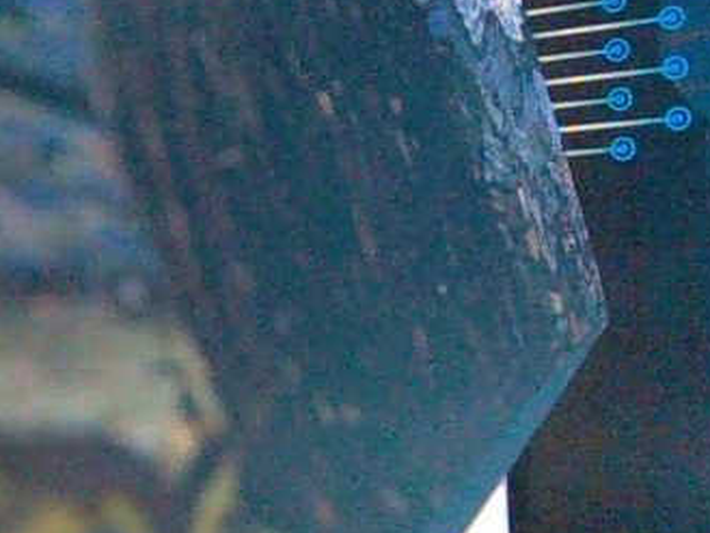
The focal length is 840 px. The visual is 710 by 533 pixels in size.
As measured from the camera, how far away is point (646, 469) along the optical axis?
628mm

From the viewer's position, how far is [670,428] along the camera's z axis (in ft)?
2.041

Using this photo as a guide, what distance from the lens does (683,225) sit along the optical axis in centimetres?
61.7

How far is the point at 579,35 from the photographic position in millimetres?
637

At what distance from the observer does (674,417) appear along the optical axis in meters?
0.621

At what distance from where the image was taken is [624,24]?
626mm

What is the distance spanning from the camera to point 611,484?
0.636 meters

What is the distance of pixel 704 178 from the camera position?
2.005 feet
